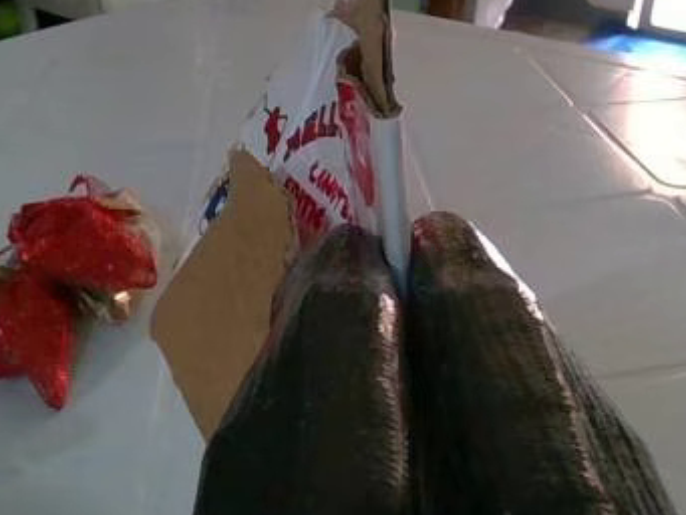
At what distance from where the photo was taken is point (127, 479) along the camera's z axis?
0.237m

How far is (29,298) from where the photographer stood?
263 millimetres

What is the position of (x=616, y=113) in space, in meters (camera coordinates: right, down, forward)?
(0.167, -0.088, 0.498)

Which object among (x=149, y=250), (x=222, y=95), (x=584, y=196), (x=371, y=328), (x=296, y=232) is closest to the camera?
(x=371, y=328)

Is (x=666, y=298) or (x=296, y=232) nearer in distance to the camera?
(x=296, y=232)

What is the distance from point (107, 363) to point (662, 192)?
0.282 metres

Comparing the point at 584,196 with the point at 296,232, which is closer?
the point at 296,232

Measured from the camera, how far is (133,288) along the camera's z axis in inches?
11.03

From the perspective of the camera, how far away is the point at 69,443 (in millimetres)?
248

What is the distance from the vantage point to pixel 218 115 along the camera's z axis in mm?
474

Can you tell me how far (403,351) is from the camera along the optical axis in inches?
2.89

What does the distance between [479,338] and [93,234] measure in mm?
226

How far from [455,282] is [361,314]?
0.036 feet

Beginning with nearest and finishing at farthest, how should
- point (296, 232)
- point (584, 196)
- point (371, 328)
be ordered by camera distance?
point (371, 328) → point (296, 232) → point (584, 196)

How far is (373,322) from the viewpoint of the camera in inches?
2.83

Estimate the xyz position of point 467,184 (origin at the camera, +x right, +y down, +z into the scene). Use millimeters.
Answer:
(62, -37, 410)

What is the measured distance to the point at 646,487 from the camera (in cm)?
6.6

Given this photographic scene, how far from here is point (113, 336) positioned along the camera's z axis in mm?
291

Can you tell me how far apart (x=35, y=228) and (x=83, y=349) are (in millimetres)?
45

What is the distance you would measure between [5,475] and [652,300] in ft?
0.789

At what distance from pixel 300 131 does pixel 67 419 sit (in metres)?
0.156

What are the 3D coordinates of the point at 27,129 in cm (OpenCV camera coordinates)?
(-17.6, -7.1, 44.6)
